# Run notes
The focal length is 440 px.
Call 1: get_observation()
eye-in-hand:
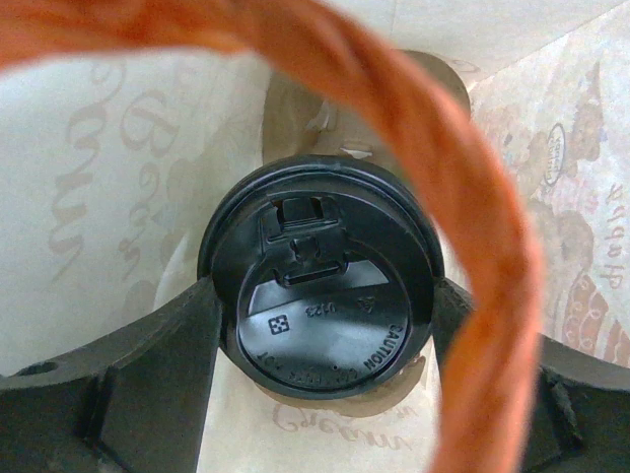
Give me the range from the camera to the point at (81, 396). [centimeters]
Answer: 6.4
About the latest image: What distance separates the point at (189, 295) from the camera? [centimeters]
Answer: 12.4
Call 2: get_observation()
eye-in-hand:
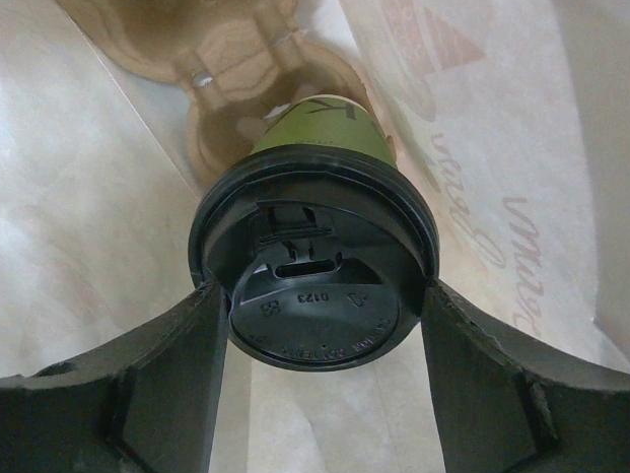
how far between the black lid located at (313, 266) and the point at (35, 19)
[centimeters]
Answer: 20.0
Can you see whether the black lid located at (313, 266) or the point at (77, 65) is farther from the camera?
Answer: point at (77, 65)
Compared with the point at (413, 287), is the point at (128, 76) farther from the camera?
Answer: yes
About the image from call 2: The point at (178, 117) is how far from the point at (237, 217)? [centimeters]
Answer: 16.8
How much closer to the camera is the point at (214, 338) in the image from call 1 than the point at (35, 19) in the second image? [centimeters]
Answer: 8.6
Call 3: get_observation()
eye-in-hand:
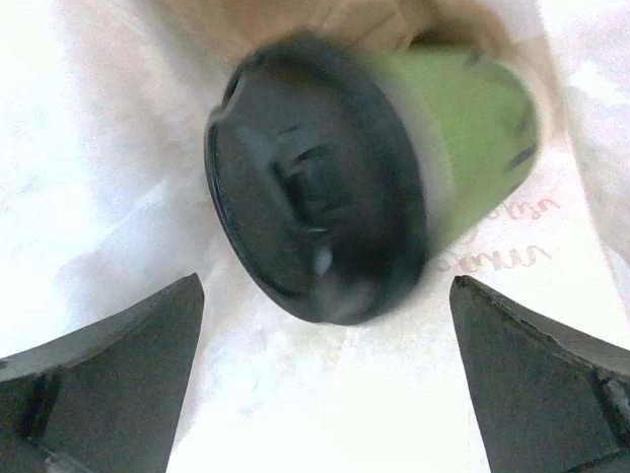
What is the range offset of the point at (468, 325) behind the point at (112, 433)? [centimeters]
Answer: 4.1
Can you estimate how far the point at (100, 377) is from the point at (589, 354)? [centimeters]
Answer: 9.2
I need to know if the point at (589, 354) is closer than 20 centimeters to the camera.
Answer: yes
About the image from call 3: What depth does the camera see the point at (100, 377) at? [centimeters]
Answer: 8.4
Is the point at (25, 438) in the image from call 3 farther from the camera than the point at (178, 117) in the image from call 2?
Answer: no
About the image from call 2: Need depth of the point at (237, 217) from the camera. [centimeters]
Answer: 12.9
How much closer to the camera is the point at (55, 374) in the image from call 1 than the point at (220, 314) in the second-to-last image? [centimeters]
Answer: 5.9
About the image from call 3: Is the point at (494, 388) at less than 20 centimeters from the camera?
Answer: yes
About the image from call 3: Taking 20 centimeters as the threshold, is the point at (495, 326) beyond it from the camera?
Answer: no
